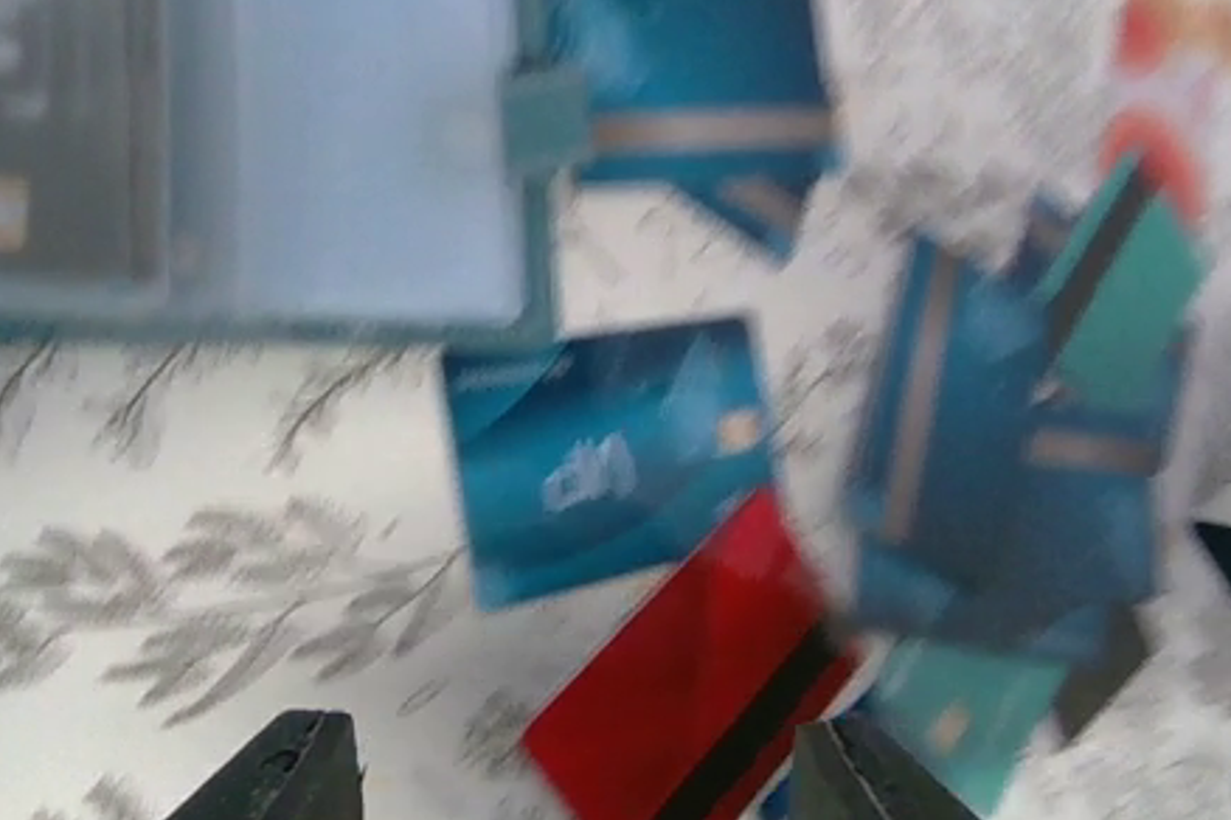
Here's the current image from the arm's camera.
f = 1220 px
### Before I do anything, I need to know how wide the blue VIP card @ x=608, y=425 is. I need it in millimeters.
52

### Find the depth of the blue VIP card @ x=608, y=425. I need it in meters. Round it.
0.27

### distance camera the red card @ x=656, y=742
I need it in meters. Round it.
0.26

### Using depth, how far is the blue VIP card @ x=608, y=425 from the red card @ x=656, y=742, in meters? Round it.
0.07

